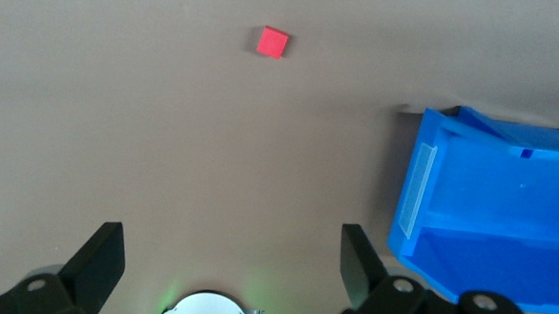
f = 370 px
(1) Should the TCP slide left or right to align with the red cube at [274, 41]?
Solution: right
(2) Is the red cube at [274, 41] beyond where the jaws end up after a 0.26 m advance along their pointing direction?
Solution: yes
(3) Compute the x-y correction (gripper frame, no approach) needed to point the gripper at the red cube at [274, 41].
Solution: right: 0.035 m, up: 0.124 m
